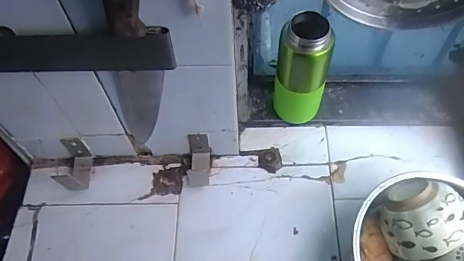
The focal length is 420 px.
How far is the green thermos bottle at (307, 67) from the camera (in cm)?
61.8
